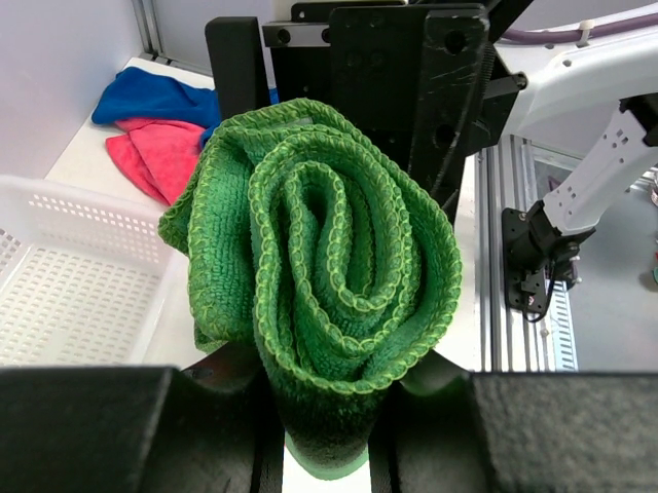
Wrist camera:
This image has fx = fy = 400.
Q: How big is the depth gap between the surface at x=179, y=303 and the surface at x=258, y=88?
[1] 205 mm
[2] 380 mm
A: 2
Q: How big is the depth gap between the surface at x=574, y=309 and the surface at x=353, y=397?
[1] 140 mm
[2] 600 mm
[3] 289 mm
[4] 1244 mm
A: 2
Q: How big is the depth gap between the surface at x=79, y=224 and the surface at x=224, y=109?
[1] 92 mm
[2] 342 mm
[3] 659 mm
[4] 177 mm
A: 2
Q: In the actual world, the surface at x=224, y=109 is how far from the surface at x=79, y=224?
[1] 250 mm
[2] 141 mm
[3] 80 mm
[4] 442 mm
A: 4
Q: Distance from the surface at x=143, y=177 to the surface at x=353, y=397?
[1] 6011 mm
[2] 637 mm
[3] 1346 mm
[4] 2844 mm
A: 2
Q: From the camera, how far is the surface at x=143, y=177?
[1] 619 mm
[2] 2442 mm
[3] 1230 mm
[4] 4850 mm
A: 1
